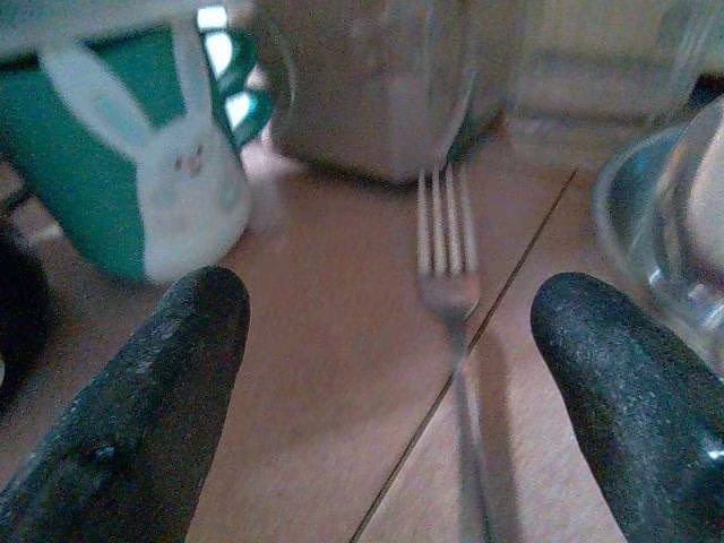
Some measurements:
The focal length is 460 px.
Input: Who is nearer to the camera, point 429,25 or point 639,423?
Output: Point 639,423 is closer to the camera.
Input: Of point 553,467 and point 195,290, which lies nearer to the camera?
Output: Point 195,290.
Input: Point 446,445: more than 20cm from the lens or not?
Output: No
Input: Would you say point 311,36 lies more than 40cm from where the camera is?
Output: No
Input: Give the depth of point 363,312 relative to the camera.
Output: About 18.1cm.
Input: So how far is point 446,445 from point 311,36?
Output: I'd say 16.0cm.
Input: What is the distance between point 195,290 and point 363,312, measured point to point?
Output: They're about 10.2cm apart.
